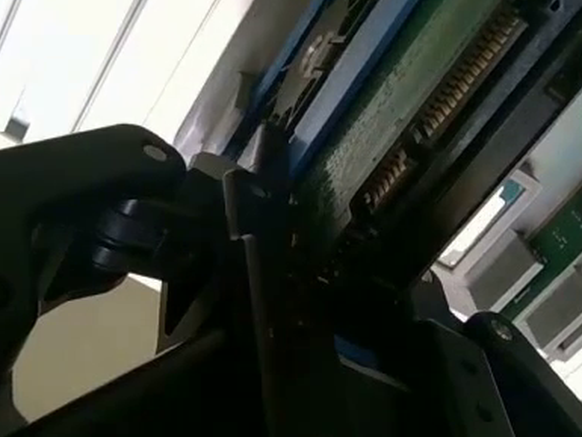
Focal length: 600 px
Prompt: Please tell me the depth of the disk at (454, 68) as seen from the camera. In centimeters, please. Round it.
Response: Roughly 10 centimeters.

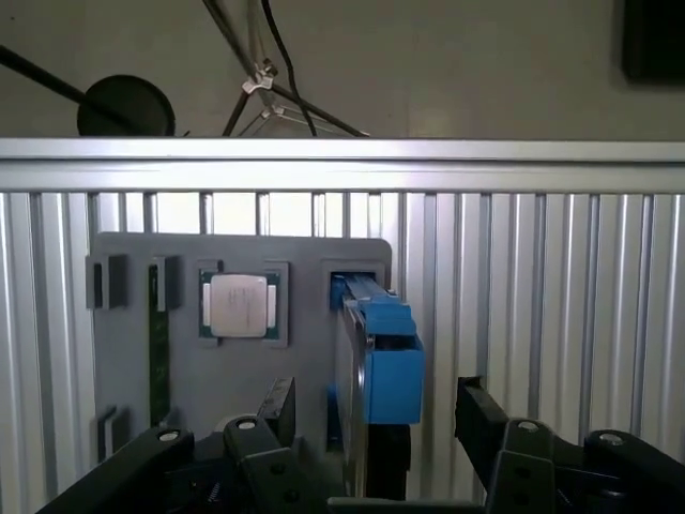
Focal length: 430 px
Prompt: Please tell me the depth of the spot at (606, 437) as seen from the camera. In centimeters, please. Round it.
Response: Roughly 11 centimeters.

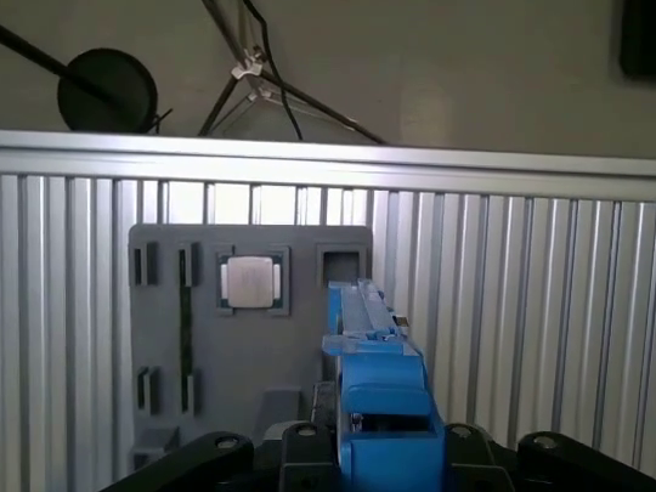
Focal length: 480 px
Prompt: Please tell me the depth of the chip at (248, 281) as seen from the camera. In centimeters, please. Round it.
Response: Roughly 40 centimeters.

